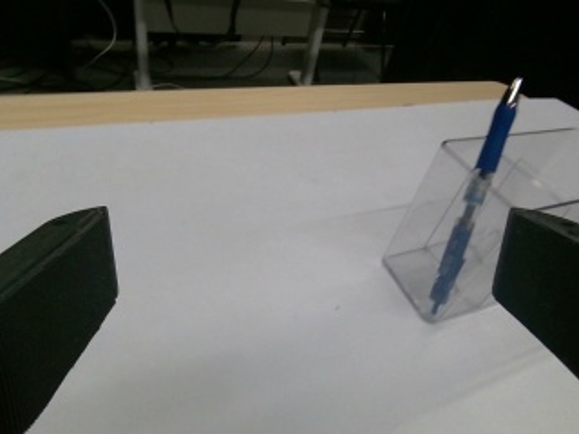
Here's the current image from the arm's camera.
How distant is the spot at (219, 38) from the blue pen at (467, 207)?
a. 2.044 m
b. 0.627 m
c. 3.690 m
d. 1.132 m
a
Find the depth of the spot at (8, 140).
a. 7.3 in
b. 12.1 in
b
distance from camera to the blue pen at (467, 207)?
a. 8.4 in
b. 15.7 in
a
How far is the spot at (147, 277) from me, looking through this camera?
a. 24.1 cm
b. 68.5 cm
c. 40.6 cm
a
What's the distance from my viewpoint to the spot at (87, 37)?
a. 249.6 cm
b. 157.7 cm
b
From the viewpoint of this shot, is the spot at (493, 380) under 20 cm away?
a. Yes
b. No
b
